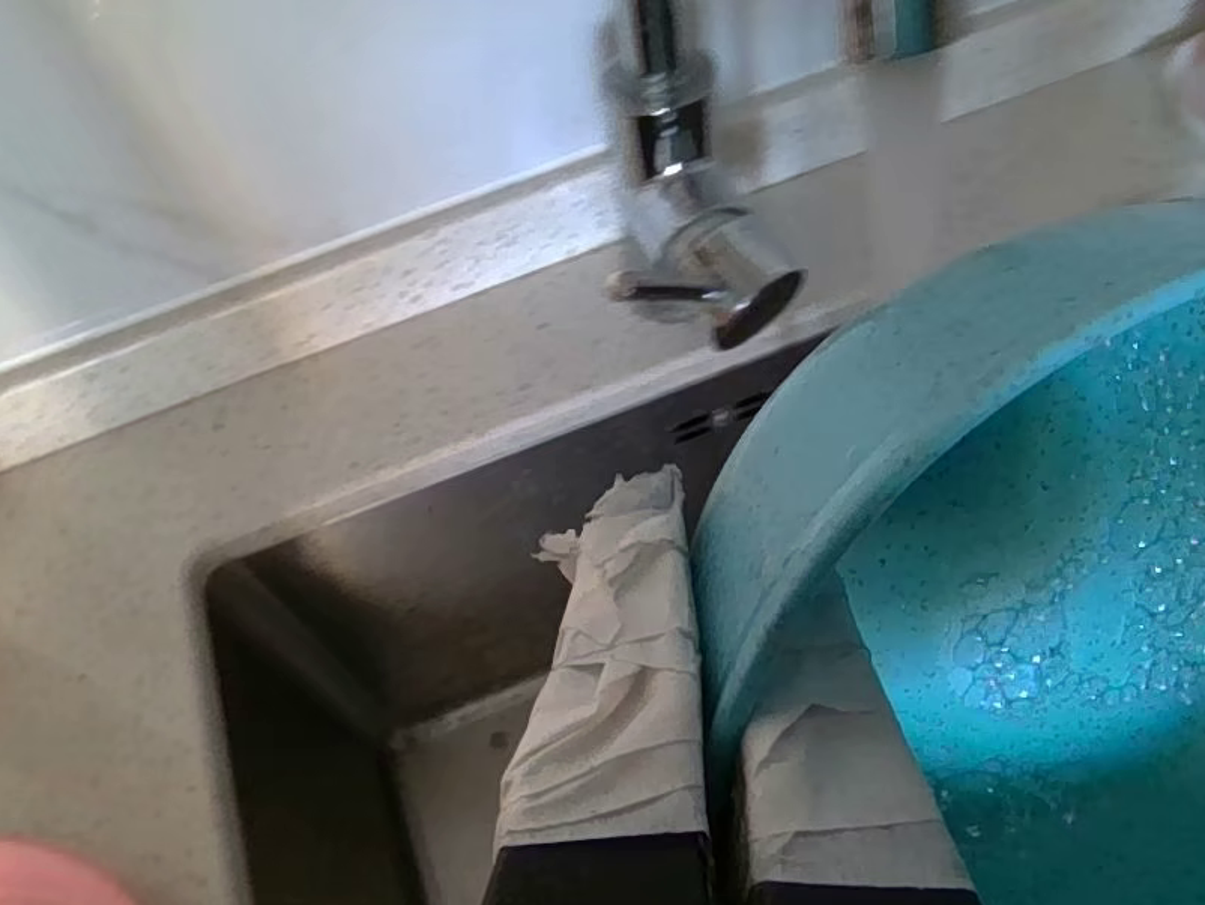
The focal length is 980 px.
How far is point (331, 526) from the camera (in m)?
0.438
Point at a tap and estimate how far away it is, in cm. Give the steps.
Position in the image: (721, 275)
Edge pixels: (611, 63), (733, 346)
Size in pixels = sqrt((733 - 611)**2 + (346 - 63)**2) = 308 px
Real size ~ 11.6 cm
Depth = focal length * real size / size in pixels = 980 * 11.6 / 308 = 36.9 cm
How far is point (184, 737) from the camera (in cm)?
37.9
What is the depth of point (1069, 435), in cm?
14.0
